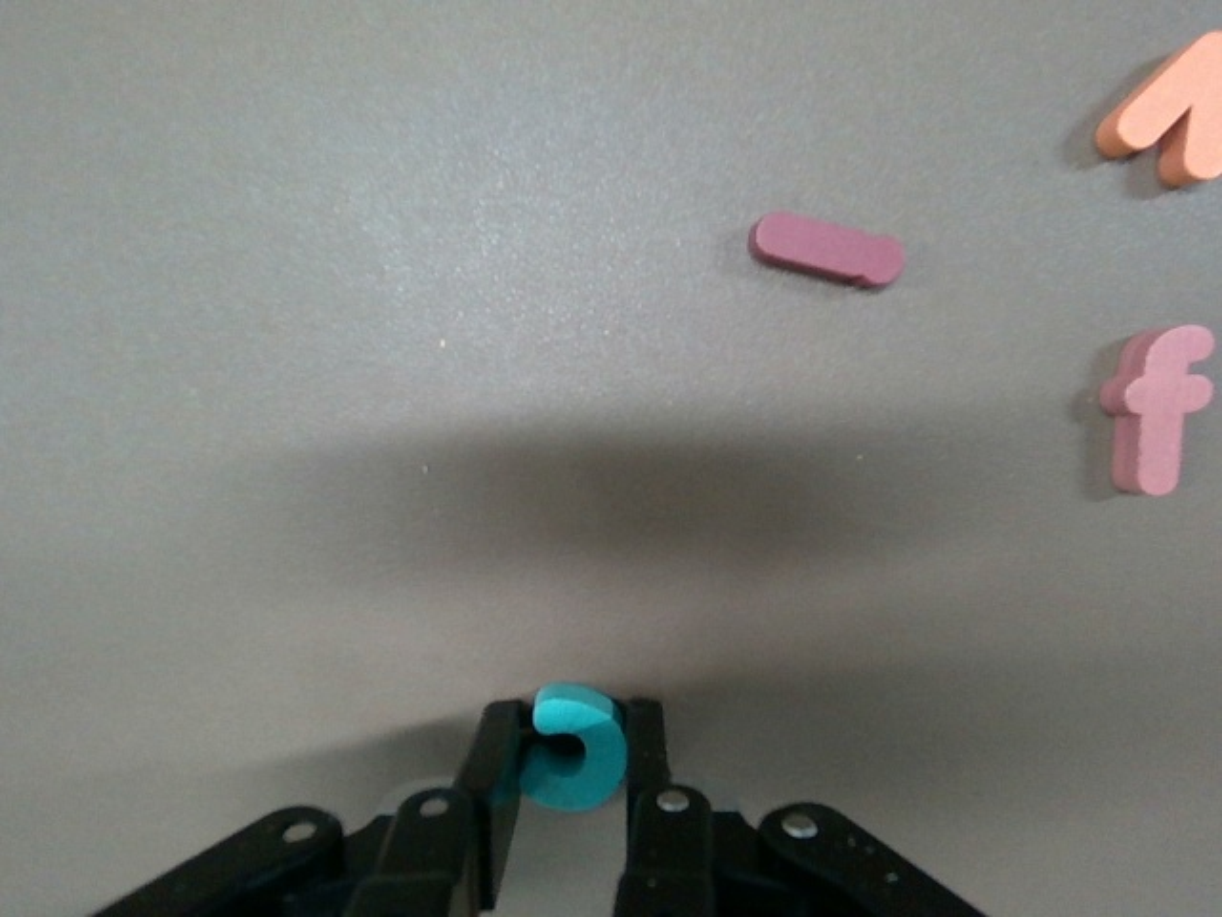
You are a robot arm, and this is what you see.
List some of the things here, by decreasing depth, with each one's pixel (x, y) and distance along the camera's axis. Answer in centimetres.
pink letter f: [1152, 390]; 14.1 cm
dark pink bar: [783, 239]; 13.7 cm

